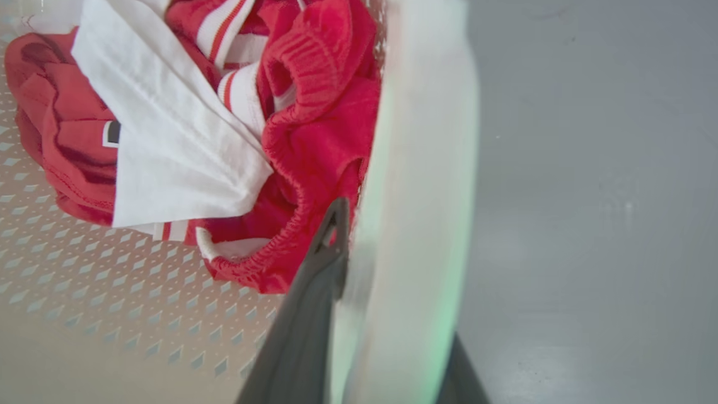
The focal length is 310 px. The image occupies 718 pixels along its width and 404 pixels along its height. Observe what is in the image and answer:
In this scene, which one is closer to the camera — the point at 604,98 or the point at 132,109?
the point at 132,109

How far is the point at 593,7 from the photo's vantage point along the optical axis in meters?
0.17

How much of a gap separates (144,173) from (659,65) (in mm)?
290

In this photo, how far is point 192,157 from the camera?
14.8cm

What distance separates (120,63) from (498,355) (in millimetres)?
320

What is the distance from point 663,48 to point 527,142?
0.09 meters

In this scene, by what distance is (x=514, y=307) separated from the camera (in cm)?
24.4

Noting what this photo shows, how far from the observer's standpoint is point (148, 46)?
134 millimetres

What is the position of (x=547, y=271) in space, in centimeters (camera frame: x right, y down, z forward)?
(13.7, 5.0, 22.8)

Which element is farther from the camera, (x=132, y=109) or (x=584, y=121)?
(x=584, y=121)

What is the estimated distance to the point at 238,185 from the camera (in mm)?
152

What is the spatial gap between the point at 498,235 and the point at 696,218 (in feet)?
0.42

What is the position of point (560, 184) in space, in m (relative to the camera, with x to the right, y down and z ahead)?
(0.133, -0.011, 0.206)

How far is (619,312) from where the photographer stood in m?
0.23

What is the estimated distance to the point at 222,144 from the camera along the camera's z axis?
0.481 feet

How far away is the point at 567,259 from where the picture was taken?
0.732 feet

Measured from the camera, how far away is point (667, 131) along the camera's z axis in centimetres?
18.3

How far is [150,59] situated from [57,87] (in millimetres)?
88

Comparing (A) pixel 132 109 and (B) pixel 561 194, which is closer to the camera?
(A) pixel 132 109

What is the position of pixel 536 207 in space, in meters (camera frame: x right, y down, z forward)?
(0.122, 0.003, 0.214)

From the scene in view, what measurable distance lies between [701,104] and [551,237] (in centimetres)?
11.6
